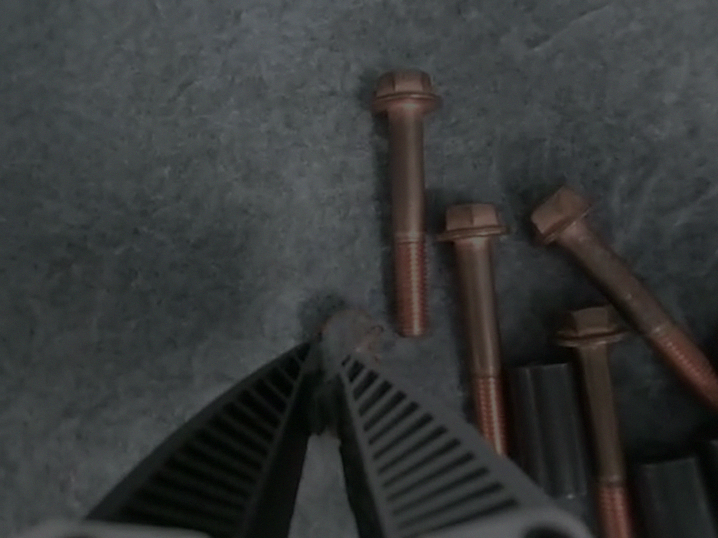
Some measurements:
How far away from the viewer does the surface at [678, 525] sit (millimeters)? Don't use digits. one hundred fifty-four millimetres
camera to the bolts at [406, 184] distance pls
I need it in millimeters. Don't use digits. one hundred seventy-one millimetres
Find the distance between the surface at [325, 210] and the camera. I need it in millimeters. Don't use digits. one hundred seventy-eight millimetres
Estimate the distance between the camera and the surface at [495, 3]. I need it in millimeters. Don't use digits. one hundred eighty-three millimetres
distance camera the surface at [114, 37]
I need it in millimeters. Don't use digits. one hundred eighty-eight millimetres
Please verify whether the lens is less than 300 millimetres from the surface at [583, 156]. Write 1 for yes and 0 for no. 1
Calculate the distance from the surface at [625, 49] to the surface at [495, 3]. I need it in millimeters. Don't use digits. forty millimetres
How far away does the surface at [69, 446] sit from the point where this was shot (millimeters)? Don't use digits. one hundred seventy-five millimetres
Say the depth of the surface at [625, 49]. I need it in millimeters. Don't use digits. one hundred seventy-nine millimetres
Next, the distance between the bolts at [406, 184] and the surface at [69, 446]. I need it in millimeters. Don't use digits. one hundred twenty-two millimetres
